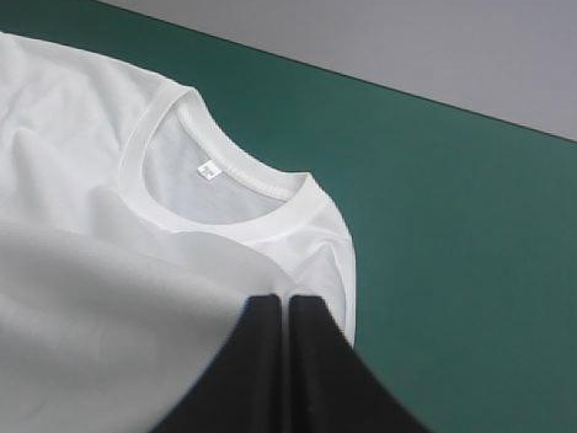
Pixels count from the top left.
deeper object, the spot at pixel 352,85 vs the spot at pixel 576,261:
The spot at pixel 352,85
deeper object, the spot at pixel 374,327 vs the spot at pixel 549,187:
The spot at pixel 549,187
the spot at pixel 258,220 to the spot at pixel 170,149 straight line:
105 millimeters
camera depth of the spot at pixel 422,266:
482 millimeters
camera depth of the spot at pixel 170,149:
516 millimeters
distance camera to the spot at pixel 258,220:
479 millimeters
